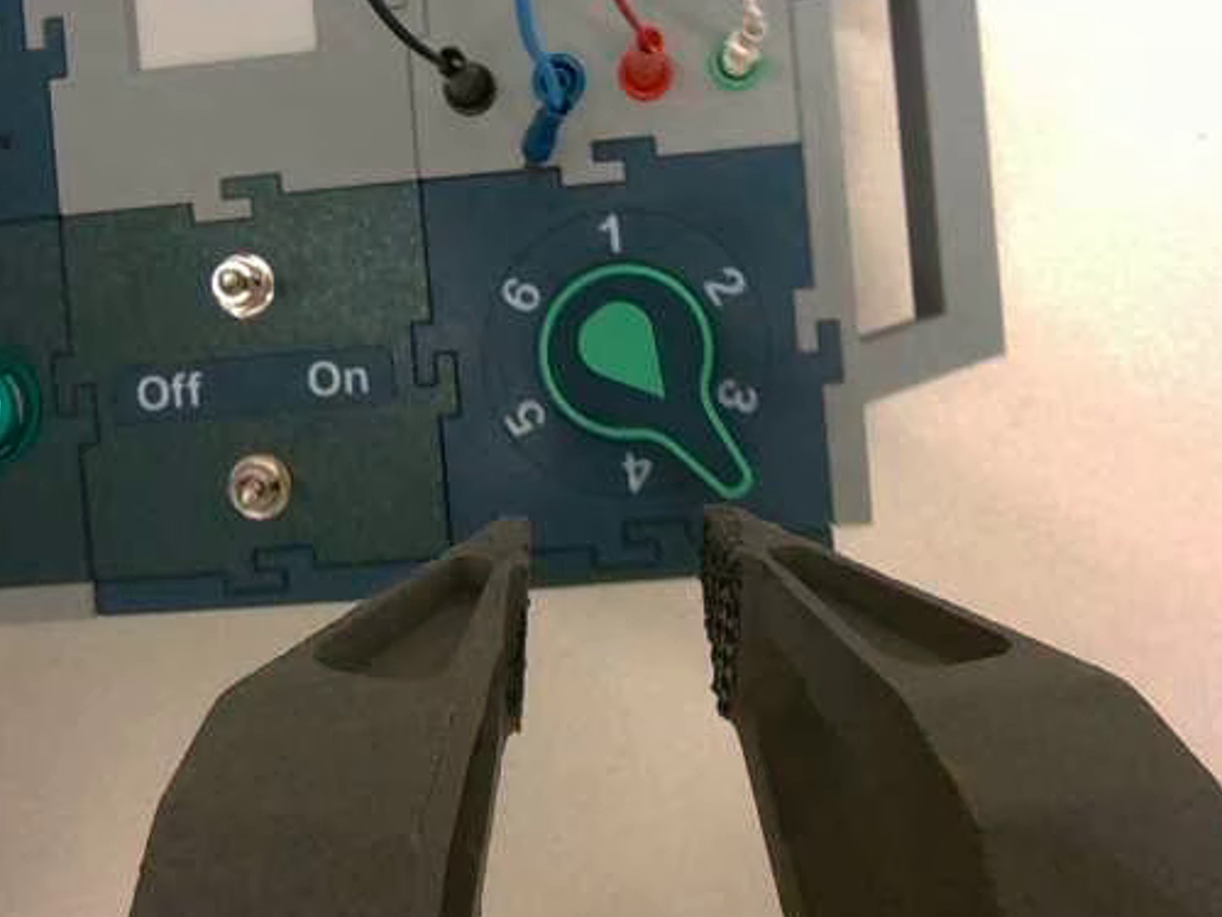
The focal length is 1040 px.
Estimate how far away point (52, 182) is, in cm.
28.1
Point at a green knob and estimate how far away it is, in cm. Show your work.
Location: (624, 355)
Endpoints: (629, 441), (699, 301)
Size in the image = sqrt((699 - 629)^2 + (441 - 301)^2) = 157 px
Actual size ≈ 3.7 cm
Distance = focal length * actual size / size in the image = 1040 * 3.7 / 157 = 24.5 cm
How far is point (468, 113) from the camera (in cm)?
27.2
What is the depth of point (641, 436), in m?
0.250
